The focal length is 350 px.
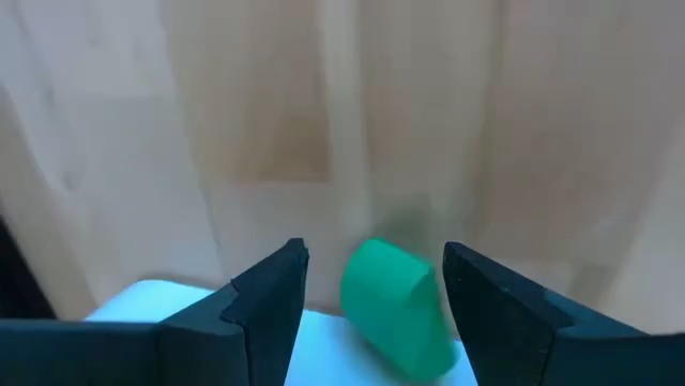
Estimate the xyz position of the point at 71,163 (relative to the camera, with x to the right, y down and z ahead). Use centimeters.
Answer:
(-10.5, -1.3, 13.1)

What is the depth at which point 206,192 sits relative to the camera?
0.125 m

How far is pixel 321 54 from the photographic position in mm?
97

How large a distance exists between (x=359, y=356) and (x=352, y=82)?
0.313 feet

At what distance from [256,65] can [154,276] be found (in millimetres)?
103

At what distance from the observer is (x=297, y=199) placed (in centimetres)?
11.9

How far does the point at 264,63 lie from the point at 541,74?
76 mm

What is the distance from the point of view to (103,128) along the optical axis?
0.398ft

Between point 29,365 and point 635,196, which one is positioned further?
point 635,196

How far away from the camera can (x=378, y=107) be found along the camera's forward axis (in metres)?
0.101

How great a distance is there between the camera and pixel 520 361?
6.7 cm

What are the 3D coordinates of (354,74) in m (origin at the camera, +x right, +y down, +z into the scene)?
(0.003, -0.035, 0.098)

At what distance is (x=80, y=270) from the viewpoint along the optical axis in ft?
0.511

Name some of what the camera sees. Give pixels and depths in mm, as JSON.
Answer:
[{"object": "green block", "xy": [391, 306], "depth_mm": 106}]

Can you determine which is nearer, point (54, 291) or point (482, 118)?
point (482, 118)

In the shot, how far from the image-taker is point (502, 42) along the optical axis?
0.088 m
